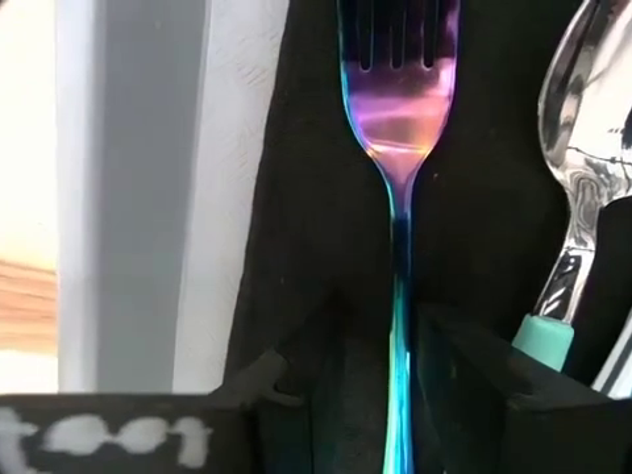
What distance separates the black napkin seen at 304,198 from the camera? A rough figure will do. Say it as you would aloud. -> One hundred five millimetres
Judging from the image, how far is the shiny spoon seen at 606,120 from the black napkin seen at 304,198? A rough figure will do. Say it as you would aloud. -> Sixty-eight millimetres
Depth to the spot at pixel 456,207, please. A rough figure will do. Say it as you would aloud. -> One hundred millimetres
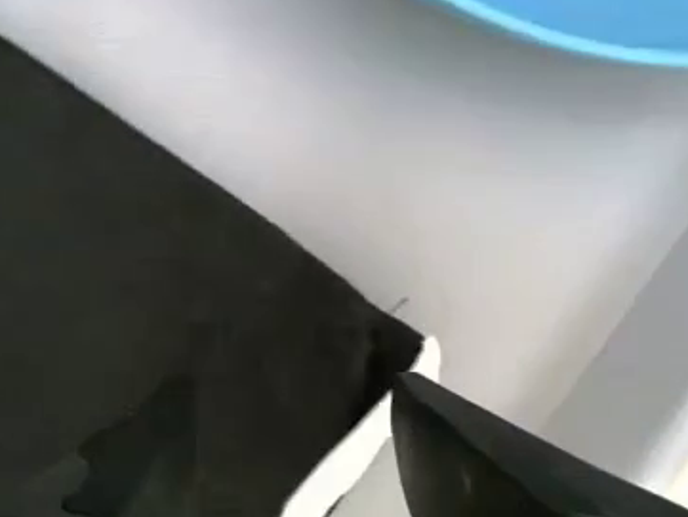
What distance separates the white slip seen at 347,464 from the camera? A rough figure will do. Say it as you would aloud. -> One hundred thirty-one millimetres
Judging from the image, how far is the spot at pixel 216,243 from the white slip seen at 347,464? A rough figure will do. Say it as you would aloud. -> Fifty-seven millimetres
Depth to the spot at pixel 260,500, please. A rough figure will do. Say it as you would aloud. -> One hundred forty millimetres
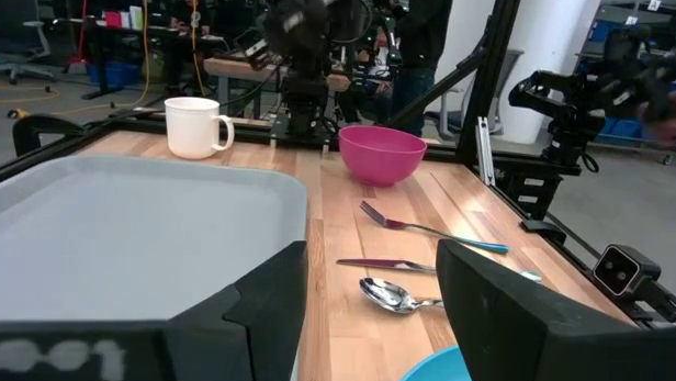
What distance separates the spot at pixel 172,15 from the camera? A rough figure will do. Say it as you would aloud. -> Four thousand sixty-seven millimetres
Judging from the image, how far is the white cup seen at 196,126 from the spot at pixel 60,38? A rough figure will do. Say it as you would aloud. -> Five thousand fifty-two millimetres
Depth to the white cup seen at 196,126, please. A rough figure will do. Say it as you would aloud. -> Five hundred eighty-nine millimetres
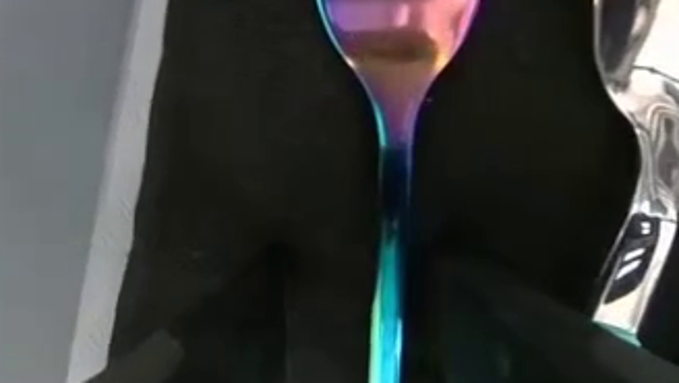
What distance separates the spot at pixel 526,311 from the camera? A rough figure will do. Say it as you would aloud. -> Eighty-two millimetres
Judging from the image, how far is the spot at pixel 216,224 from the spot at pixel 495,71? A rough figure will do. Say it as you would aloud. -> Fifty millimetres
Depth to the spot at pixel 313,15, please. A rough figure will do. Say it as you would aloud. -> Ninety-five millimetres
